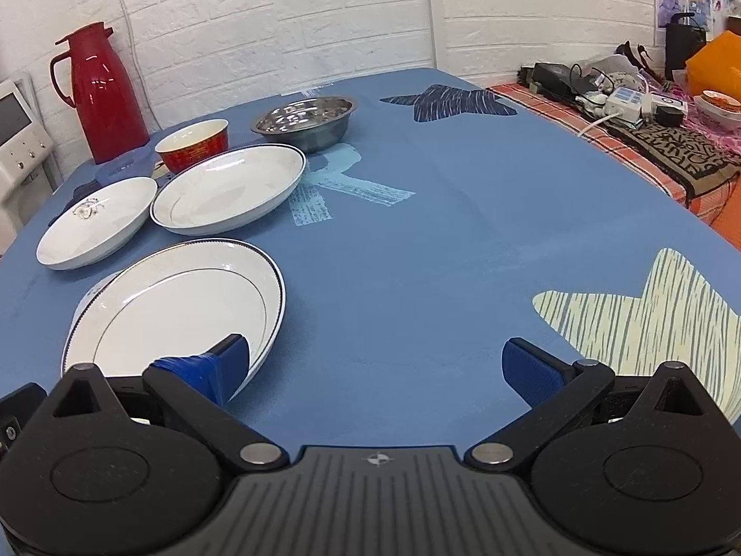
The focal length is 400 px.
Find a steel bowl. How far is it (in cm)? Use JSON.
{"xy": [326, 125], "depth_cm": 45.7}
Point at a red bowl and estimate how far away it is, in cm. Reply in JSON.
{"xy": [214, 137], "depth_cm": 46.3}
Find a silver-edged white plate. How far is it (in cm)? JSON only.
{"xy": [187, 295], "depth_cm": 27.9}
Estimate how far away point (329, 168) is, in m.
0.453
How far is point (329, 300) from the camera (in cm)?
27.6
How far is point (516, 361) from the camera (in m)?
0.122
